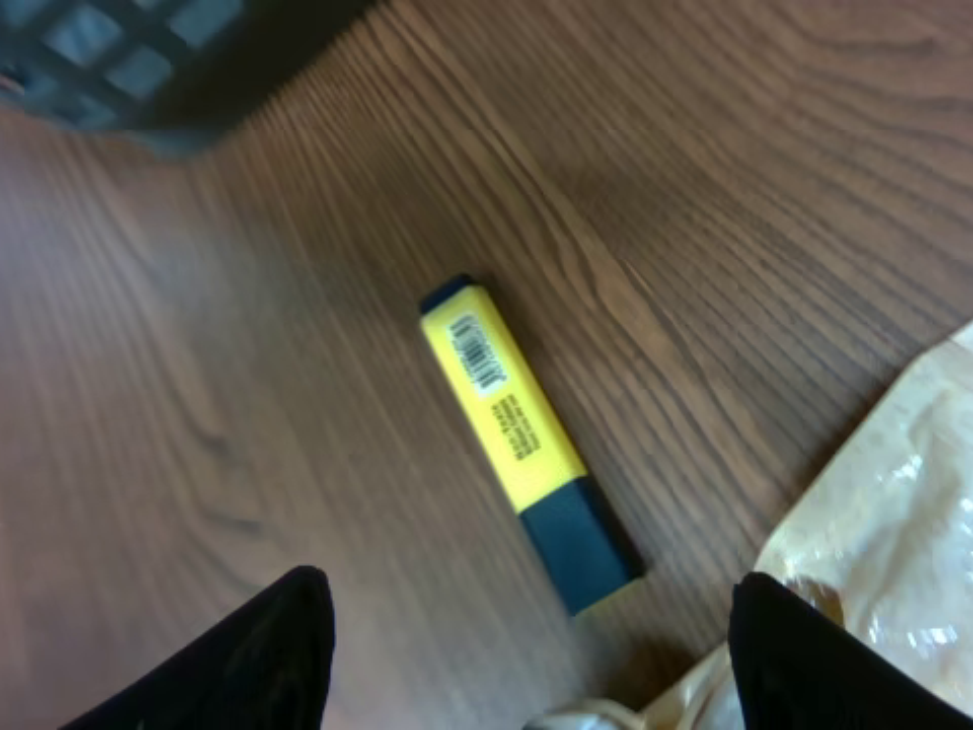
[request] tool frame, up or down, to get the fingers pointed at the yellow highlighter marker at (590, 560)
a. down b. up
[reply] a
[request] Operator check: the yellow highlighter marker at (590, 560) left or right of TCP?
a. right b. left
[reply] a
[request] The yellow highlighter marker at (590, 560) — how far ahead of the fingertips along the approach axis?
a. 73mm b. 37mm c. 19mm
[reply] a
